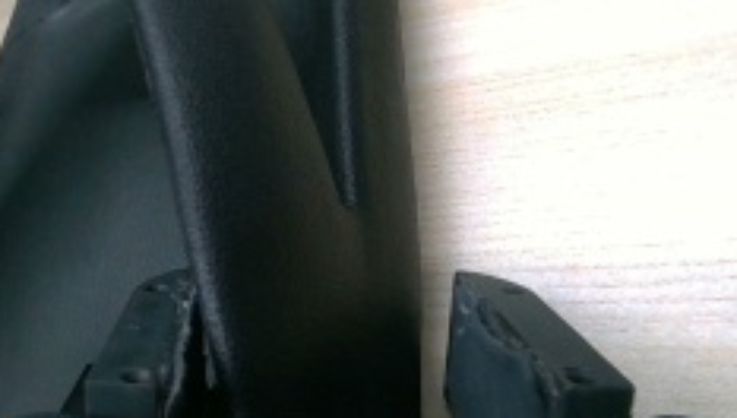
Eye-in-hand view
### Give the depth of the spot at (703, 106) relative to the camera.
around 125 mm

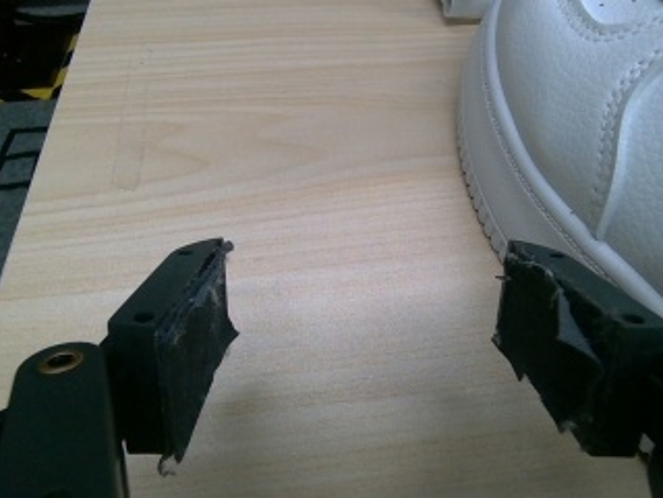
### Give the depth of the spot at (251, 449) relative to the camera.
around 105 mm

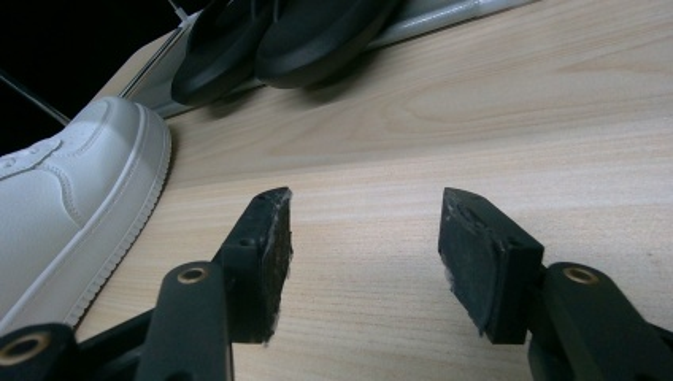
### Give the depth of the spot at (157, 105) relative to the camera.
around 359 mm

